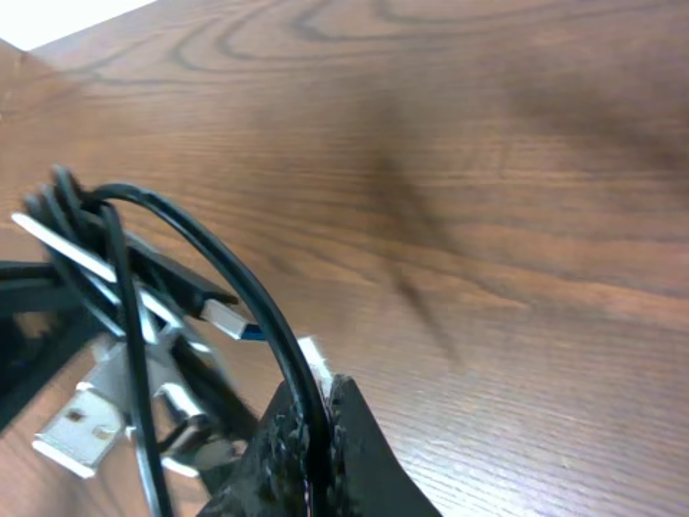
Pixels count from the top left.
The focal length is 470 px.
Along the camera's viewing axis, the spot at (x=649, y=359) is 10.0 in out.
Between the spot at (x=480, y=204) and the spot at (x=105, y=85), the lens is nearest to the spot at (x=480, y=204).
In the real scene, the spot at (x=685, y=333) and the spot at (x=649, y=359) are separated by 0.8 in, point to point.
The actual distance between the spot at (x=105, y=85) and the spot at (x=480, y=204) is close to 22.6 in.
The spot at (x=685, y=333) lies at roughly 9.9 in from the camera.
From where the picture was taken, the spot at (x=511, y=40) is about 13.3 in away.
The spot at (x=573, y=283) lies at roughly 11.1 in from the camera.
The spot at (x=68, y=315) has a depth from the camera of 6.9 in.
